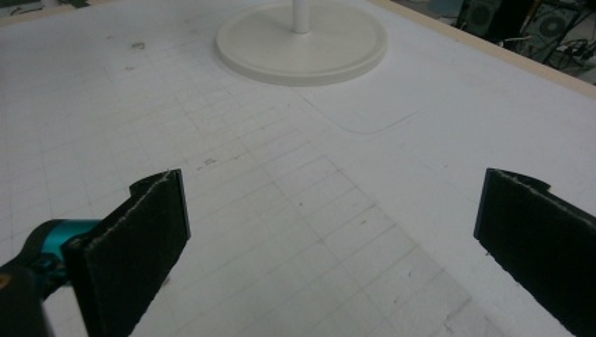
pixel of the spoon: not visible
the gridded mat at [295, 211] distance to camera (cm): 21.0
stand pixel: [302, 45]
